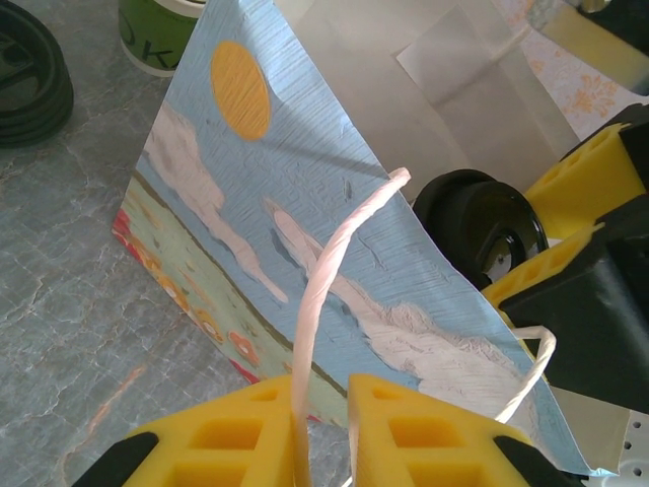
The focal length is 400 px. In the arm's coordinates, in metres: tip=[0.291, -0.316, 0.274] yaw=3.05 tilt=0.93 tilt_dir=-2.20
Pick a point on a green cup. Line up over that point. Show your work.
Green cup: at (156, 27)
Spot straight below the gripper: (135, 380)
Gap right in the image ≈ -0.029 m, ignoring height (the point only appears right of the landing spot because of the viewpoint)
Gap up in the image ≈ 0.259 m
Image right, in the arm's axes = (cos(yaw), sin(yaw)) = (cos(3.05), sin(3.05)) = (-0.996, 0.091)
Image up, in the arm's axes = (-sin(yaw), cos(yaw)) = (-0.091, -0.996)
Move = gap right × image right + gap up × image up = -0.029 × (-0.996, 0.091) + 0.259 × (-0.091, -0.996) = (0.005, -0.261) m
Goal = tip + move = (0.291, -0.316) + (0.005, -0.261) = (0.296, -0.577) m
Length of the move = √(0.005² + (-0.261)²) = 0.261 m
Lined up before moving (within 0.02 m)? 0.261 ≥ 0.02, so no
